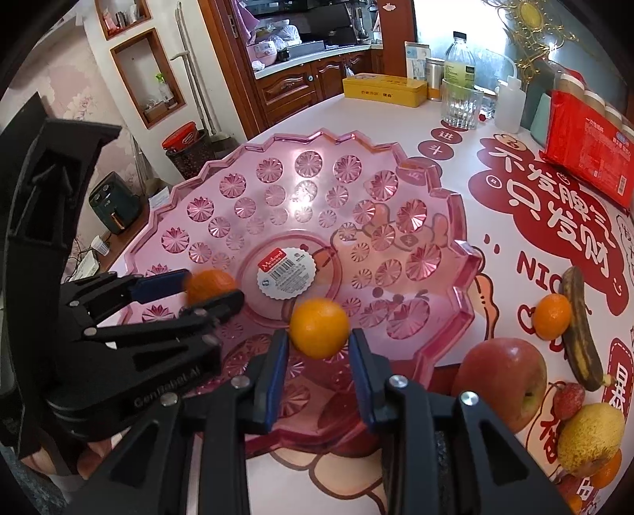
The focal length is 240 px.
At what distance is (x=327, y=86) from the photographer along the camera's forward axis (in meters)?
1.29

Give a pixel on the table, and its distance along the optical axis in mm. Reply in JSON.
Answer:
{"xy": [377, 114], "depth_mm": 386}

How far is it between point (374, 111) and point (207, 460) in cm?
52.8

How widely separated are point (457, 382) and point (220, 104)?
56.95 inches

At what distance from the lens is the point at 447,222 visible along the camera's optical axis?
141mm

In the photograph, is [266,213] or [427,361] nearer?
[427,361]

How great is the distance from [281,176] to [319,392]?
21.1 centimetres

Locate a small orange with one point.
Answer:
(552,316)

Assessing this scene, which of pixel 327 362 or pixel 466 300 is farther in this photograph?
pixel 327 362

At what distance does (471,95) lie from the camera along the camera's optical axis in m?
0.28

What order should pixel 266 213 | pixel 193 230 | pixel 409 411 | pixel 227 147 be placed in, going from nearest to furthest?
pixel 409 411, pixel 193 230, pixel 266 213, pixel 227 147

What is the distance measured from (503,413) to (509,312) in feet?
0.36

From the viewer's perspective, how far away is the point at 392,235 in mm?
185

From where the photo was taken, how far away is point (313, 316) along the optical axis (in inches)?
4.38

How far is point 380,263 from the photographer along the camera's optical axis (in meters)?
0.18

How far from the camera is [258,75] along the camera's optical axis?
889 mm

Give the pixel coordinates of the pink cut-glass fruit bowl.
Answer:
(455, 253)

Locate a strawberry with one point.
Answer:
(568, 400)

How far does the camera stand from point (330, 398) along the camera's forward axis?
0.365ft

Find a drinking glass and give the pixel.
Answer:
(462, 105)

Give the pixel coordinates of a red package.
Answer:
(586, 158)

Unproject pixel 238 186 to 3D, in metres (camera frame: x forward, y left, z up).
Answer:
(0.239, 0.085, 0.093)

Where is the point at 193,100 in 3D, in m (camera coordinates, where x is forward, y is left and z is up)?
(0.965, 0.702, 0.971)
